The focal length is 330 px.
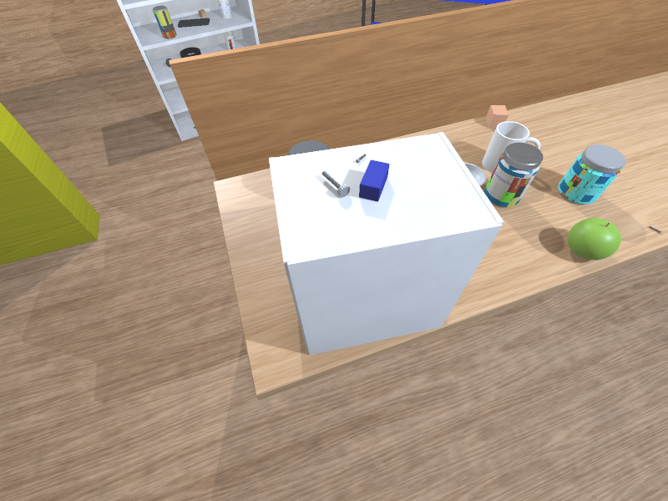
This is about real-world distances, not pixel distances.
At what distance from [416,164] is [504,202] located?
390 millimetres

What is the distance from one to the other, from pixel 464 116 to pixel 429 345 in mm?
826

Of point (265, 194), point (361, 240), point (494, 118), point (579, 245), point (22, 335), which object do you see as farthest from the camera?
point (22, 335)

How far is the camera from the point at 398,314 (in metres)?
0.473

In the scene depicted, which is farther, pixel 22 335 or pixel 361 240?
pixel 22 335

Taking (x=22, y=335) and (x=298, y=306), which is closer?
(x=298, y=306)

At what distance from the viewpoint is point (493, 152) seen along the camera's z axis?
0.744 m

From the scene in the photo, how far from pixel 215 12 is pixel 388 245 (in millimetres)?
2116

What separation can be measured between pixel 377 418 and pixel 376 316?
0.798 metres

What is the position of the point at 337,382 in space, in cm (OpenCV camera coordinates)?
(1.3, 46.6, 117.4)

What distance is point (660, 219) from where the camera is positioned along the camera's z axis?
681 millimetres

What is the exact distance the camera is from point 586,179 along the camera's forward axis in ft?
2.171

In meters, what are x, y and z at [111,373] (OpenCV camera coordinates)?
(-0.812, 0.450, 1.209)

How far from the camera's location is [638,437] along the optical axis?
3.458 ft

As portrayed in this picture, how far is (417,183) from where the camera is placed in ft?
1.251

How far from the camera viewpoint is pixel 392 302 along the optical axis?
43.7 centimetres

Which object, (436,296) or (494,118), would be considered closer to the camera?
(436,296)

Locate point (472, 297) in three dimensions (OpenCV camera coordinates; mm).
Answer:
(244, 83, 585)

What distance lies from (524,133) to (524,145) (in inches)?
4.05

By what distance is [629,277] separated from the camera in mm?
1394

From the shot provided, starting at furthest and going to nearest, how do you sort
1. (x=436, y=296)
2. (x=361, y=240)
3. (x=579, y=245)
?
(x=579, y=245) > (x=436, y=296) > (x=361, y=240)

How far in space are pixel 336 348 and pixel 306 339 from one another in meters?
0.077

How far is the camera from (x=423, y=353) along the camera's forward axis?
1.226 metres
